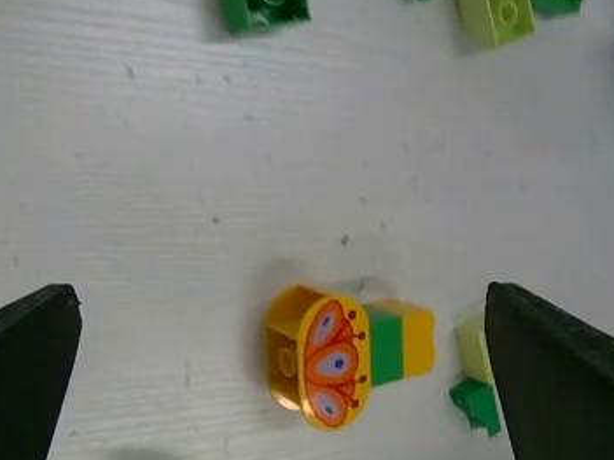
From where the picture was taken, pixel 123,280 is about 28.7cm away.
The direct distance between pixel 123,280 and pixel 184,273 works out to 2.7cm.
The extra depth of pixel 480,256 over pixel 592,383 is 29.7cm.
